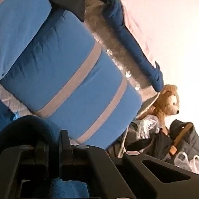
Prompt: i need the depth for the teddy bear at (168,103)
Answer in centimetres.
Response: 134.1 cm

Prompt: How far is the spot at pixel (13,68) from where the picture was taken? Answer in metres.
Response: 0.643 m

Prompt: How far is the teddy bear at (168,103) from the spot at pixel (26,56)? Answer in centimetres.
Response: 94.9 cm

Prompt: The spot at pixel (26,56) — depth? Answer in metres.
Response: 0.650 m

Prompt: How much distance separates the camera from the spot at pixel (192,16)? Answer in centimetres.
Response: 125.8 cm

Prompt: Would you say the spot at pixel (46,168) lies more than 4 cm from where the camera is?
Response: Yep

